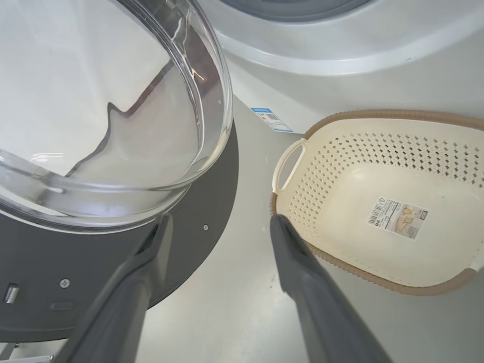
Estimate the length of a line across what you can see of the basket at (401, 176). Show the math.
Physical span ≈ 24.9 cm
Opposite edges: (360, 277), (428, 112)
Span in the image = √((428 − 360)² + (277 − 112)²) = 178 px
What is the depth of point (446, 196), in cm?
39.9
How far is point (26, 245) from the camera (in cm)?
19.8
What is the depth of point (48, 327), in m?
0.20
